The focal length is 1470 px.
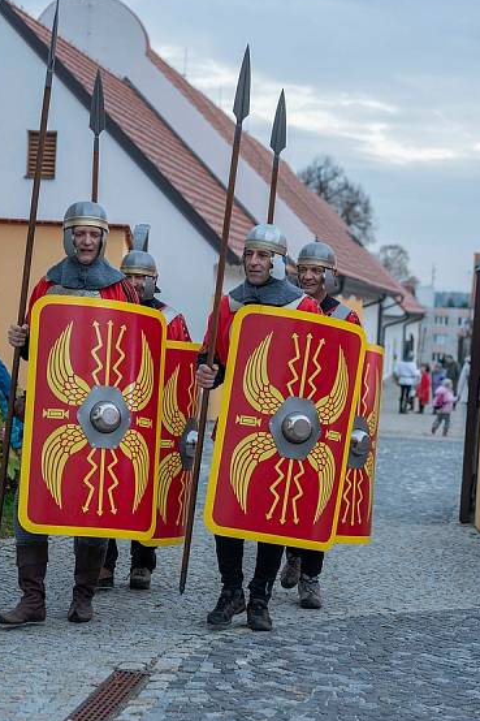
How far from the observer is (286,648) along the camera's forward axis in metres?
6.30

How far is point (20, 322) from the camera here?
22.1ft

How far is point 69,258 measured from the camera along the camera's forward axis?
257 inches

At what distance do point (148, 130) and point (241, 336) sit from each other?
1842cm

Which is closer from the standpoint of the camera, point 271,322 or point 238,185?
point 271,322

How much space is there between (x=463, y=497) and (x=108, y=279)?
20.3 ft

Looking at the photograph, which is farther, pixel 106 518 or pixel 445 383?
pixel 445 383

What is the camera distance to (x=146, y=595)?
7.46 meters

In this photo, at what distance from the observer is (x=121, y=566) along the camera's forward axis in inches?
331

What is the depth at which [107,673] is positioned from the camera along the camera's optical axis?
5623 millimetres

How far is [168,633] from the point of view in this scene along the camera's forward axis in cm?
648

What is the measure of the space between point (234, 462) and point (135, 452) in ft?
1.45

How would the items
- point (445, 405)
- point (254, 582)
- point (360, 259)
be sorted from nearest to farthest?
1. point (254, 582)
2. point (445, 405)
3. point (360, 259)

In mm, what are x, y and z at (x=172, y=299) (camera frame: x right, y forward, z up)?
(-984, 21403, 880)

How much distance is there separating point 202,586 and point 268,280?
6.86ft

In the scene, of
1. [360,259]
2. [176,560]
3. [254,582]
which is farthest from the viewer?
[360,259]

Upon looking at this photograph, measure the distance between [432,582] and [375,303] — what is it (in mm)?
29874

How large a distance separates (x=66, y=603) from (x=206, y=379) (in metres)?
1.40

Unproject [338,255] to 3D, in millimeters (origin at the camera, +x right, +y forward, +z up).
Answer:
(2382, 35571, 2524)

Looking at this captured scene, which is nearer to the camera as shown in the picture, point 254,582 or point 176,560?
point 254,582

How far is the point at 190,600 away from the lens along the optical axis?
24.3 ft

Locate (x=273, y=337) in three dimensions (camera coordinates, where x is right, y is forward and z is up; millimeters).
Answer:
(150, 6519, 101)

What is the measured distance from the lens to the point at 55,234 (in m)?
12.6
